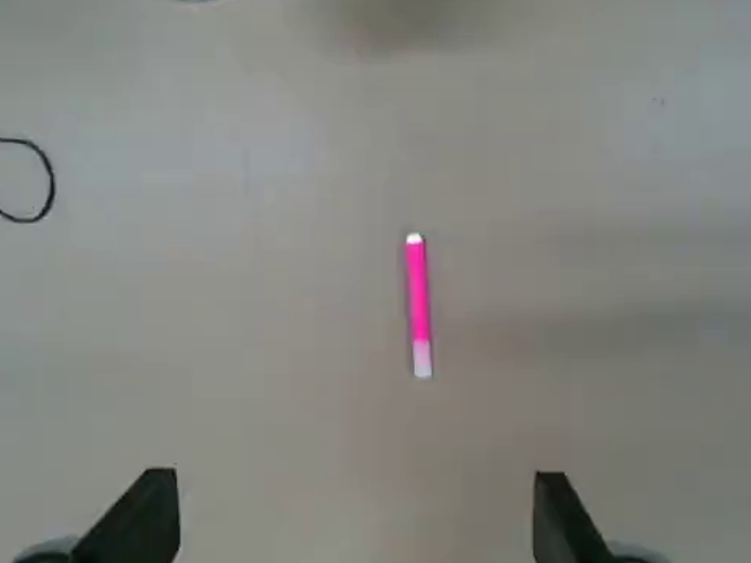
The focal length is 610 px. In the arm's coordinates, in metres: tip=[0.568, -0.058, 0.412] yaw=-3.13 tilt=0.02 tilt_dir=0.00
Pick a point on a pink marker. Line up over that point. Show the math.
Pink marker: pixel (415, 255)
Where the gripper would land: (398, 282)
Gap right in the picture ~ 0.015 m
Gap up in the picture ~ 0.025 m
Picture right, in the arm's axes = (cos(yaw), sin(yaw)) = (cos(-3.13), sin(-3.13)) = (-1.000, -0.012)
Picture up, in the arm's axes = (-sin(yaw), cos(yaw)) = (0.012, -1.000)
Move = gap right * picture right + gap up * picture up = 0.015 * (-1.000, -0.012) + 0.025 * (0.012, -1.000) = (-0.015, -0.025) m
Goal = tip + move = (0.568, -0.058) + (-0.015, -0.025) = (0.553, -0.083) m
Distance to move = sqrt((-0.015)**2 + (-0.025)**2) = 0.029 m
Already lined up (within 0.02 m)? 0.029 >= 0.02, so no
